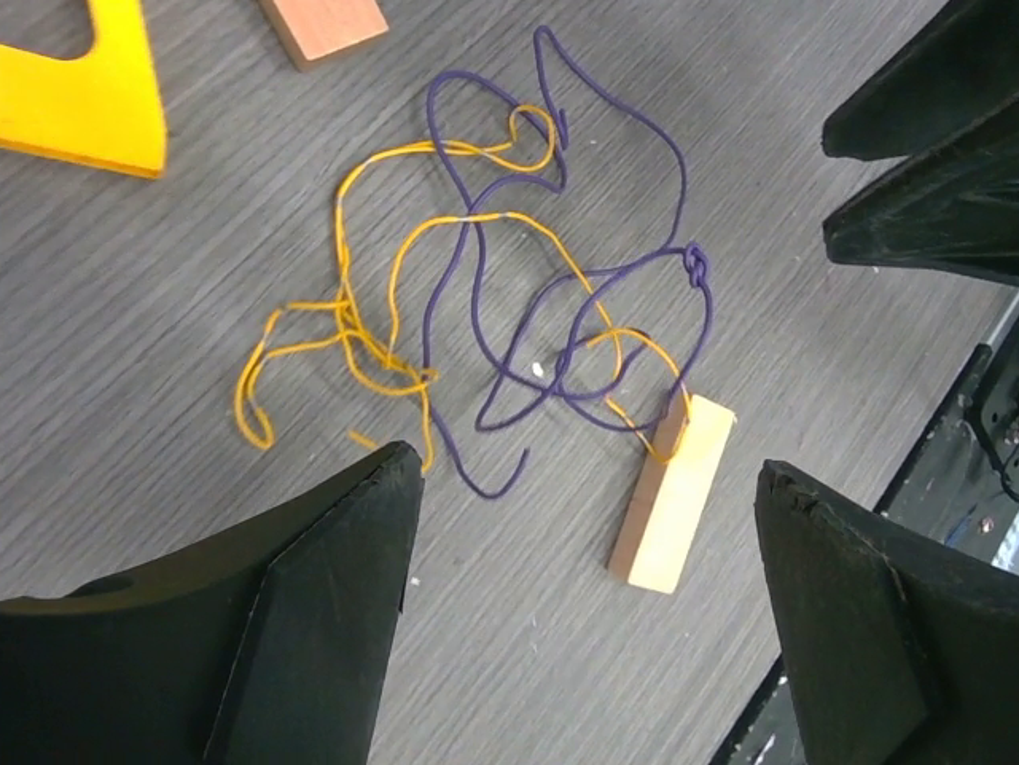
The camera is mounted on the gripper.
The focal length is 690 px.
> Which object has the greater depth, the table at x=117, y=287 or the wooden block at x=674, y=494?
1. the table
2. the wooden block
2
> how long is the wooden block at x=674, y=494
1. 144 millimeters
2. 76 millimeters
2
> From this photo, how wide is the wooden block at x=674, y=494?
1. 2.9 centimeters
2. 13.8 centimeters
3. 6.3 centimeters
1
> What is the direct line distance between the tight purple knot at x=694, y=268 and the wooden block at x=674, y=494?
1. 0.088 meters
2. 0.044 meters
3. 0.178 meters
1
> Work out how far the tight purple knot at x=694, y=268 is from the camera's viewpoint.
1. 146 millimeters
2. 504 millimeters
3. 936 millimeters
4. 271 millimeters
4
